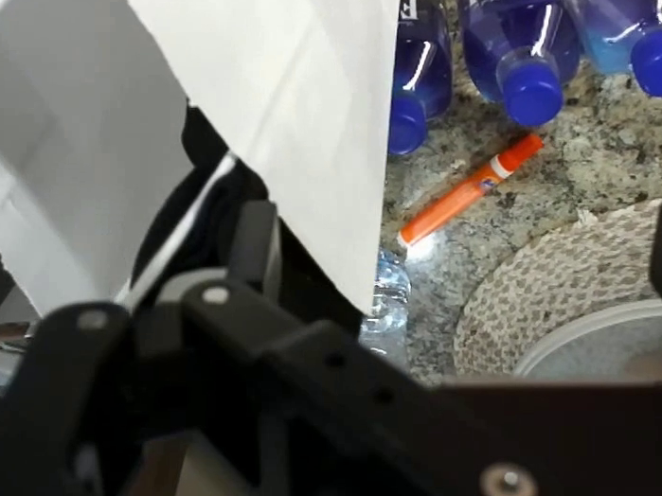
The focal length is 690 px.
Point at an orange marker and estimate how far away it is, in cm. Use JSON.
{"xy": [499, 168], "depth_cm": 46.1}
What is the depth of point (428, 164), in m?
0.482
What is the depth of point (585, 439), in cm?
8.6
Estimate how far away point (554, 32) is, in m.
0.389
